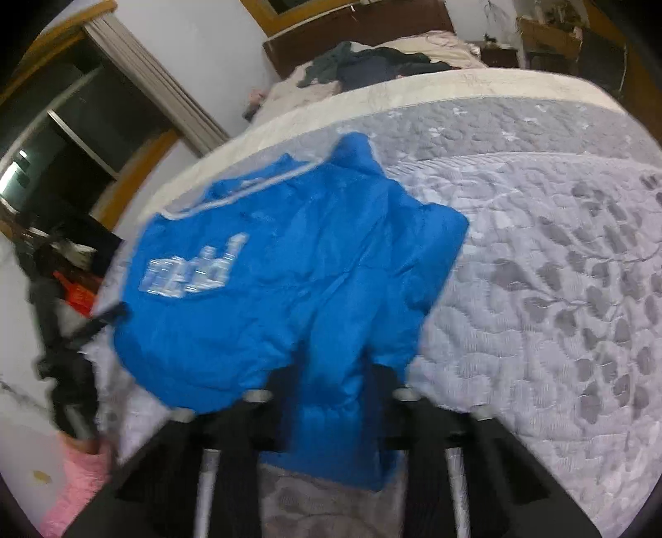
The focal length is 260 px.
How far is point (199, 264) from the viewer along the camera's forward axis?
0.734 feet

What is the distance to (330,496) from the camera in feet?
0.409

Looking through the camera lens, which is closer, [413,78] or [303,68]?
[413,78]

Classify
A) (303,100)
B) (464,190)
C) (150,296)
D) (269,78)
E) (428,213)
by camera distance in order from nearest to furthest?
1. (428,213)
2. (464,190)
3. (150,296)
4. (303,100)
5. (269,78)

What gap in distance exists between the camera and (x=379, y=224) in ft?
0.491

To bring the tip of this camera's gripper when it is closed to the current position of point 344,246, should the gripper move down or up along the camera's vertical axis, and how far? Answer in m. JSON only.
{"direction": "up", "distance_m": 0.058}

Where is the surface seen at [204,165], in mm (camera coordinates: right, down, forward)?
(-356, -325, 589)

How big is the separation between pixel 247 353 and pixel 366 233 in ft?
0.353

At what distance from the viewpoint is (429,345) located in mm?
150

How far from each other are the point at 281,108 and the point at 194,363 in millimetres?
1969

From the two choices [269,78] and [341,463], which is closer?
[341,463]

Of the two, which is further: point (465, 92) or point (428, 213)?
point (465, 92)

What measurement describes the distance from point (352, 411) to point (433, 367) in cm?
6.2

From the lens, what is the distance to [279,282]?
0.546 feet

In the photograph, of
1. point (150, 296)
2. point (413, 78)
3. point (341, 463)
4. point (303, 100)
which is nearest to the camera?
point (341, 463)

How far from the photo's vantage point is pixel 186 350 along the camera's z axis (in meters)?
0.172

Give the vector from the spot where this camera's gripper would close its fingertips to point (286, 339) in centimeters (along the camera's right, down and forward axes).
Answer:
(-2.8, -0.2, 1.6)

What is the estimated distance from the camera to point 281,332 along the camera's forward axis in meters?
0.149

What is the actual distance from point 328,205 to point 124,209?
6.223 ft

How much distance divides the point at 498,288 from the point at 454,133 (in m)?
0.192

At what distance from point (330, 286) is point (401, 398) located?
0.081 meters

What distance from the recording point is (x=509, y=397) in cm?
11.1

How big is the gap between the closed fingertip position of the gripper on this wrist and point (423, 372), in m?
0.061

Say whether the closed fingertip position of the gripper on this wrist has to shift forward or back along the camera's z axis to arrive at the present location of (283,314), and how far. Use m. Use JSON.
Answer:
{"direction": "forward", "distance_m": 0.024}

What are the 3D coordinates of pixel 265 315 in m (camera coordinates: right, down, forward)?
(-0.043, 0.021, 0.159)

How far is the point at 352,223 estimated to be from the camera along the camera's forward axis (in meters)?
0.156

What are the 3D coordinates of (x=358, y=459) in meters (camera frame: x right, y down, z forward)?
(0.013, 0.087, 0.102)
